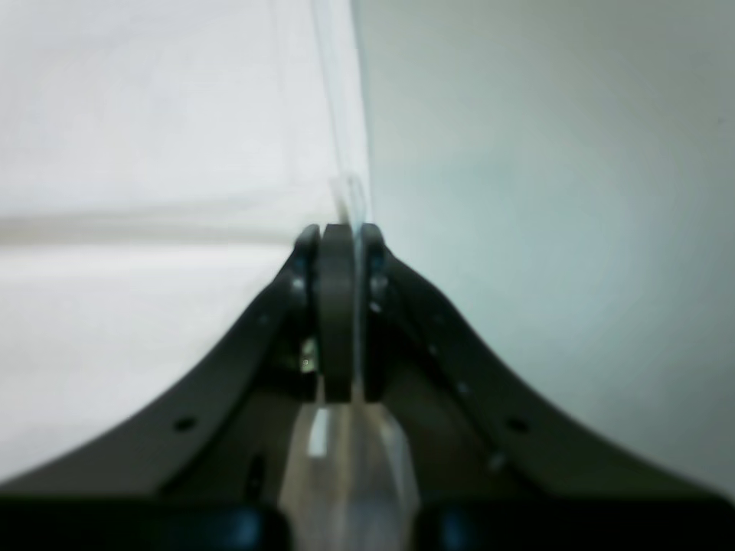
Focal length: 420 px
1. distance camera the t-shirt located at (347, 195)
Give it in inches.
The t-shirt located at (347, 195) sits about 5.4 in away.
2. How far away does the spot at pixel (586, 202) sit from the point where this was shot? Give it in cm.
Around 13.6 cm.
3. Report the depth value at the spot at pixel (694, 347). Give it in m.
Somewhere near 0.128 m.
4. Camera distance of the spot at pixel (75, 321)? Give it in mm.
I'd say 131 mm.
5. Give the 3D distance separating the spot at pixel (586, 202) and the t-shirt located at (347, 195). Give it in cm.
7.8 cm or so.
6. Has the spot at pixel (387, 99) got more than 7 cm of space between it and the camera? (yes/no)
yes
